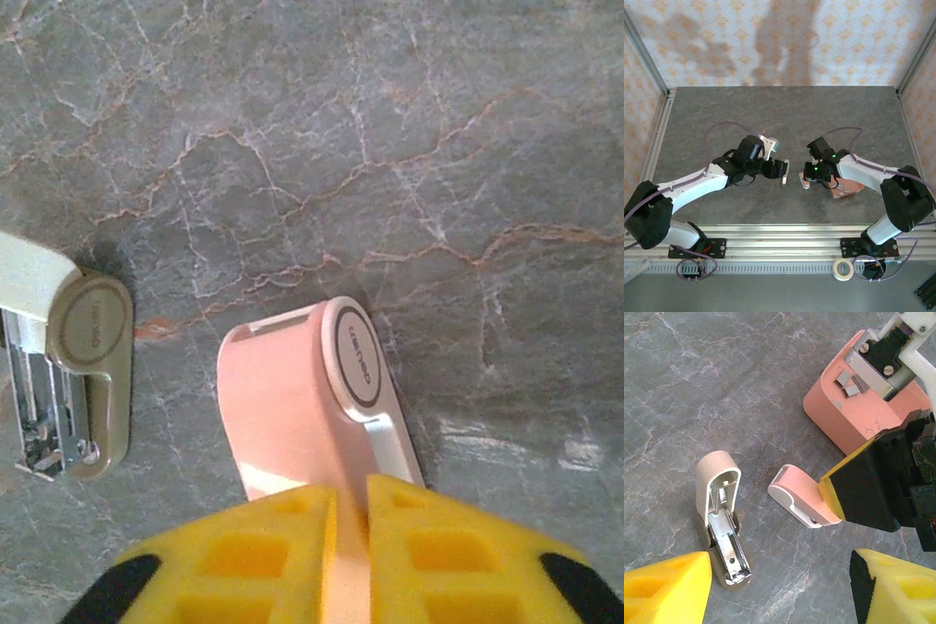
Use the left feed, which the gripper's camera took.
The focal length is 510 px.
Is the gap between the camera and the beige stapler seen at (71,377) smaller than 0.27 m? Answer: yes
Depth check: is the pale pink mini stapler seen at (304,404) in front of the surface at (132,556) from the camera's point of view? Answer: no
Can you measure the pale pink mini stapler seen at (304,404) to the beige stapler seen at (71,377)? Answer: 0.07 m
